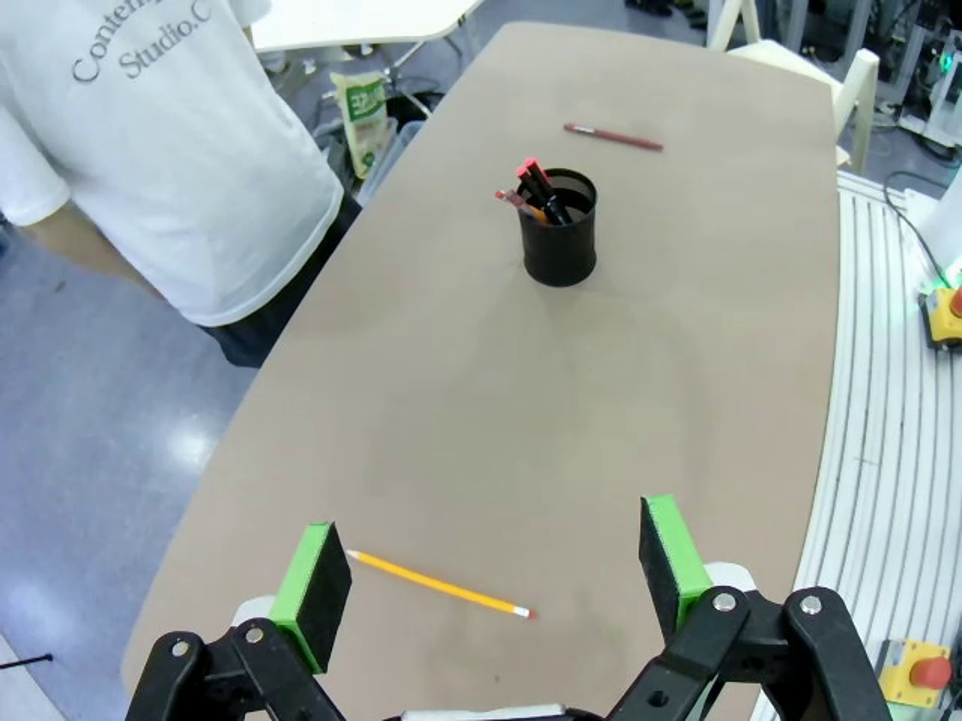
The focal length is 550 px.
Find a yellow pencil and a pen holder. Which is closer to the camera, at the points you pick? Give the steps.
Yellow pencil: pixel (369, 559), depth: about 48.0 cm
Pen holder: pixel (559, 251), depth: about 54.1 cm
Depths: 48.0 < 54.1
Answer: yellow pencil
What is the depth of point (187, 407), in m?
1.760
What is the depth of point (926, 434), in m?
0.560
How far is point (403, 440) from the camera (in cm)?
53.8
